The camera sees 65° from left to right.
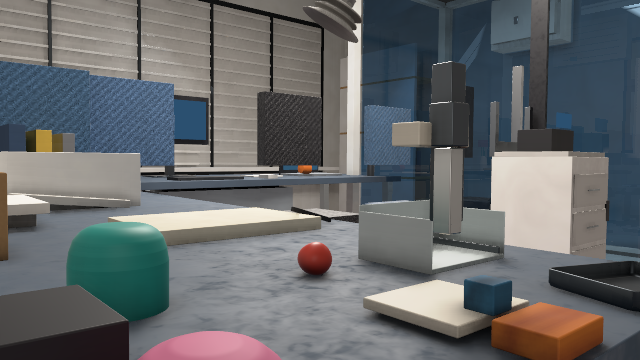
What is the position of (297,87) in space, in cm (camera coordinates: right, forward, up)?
(-29.6, 660.2, 121.8)

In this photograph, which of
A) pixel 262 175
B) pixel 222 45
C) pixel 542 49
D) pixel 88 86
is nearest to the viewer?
pixel 88 86

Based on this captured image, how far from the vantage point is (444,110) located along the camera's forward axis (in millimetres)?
512

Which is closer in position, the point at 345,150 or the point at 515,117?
the point at 515,117

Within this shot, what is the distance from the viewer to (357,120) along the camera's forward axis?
4.93 m

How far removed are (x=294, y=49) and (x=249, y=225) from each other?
18.976 feet

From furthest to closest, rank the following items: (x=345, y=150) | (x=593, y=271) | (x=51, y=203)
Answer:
(x=345, y=150)
(x=51, y=203)
(x=593, y=271)

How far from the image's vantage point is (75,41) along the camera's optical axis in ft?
15.90

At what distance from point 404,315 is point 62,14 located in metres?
5.25

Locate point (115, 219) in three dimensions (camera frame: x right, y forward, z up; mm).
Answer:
(-448, 1099, -87)

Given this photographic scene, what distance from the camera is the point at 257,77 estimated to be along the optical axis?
20.329 ft

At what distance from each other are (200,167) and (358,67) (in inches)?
82.80

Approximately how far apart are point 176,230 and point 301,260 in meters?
0.34

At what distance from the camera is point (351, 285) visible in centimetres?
65.9

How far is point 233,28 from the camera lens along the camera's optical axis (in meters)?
5.96

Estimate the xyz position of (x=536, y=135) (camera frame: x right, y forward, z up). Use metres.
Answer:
(1.333, 3.085, 0.274)

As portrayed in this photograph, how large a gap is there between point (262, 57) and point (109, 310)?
6.13m

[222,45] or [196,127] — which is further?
[222,45]

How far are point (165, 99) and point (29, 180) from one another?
58.30 inches

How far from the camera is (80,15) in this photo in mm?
4866

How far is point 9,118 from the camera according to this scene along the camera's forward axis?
230.6 cm

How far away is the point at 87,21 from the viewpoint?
4908 millimetres

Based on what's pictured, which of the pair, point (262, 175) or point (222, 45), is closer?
point (262, 175)
